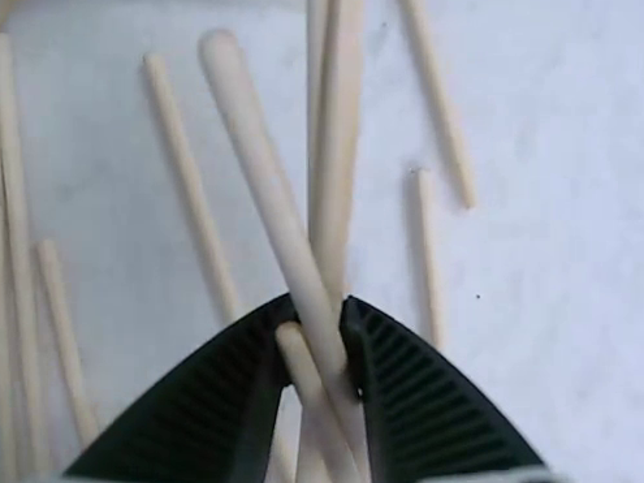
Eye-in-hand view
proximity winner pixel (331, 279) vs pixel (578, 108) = pixel (331, 279)
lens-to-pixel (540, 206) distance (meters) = 0.170
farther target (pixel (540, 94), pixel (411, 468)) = pixel (540, 94)
